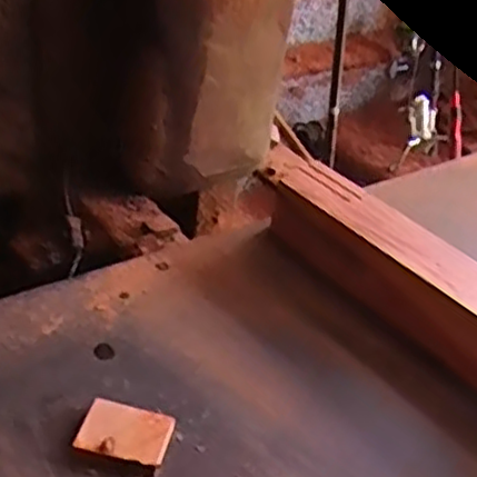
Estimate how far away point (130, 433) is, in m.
0.488
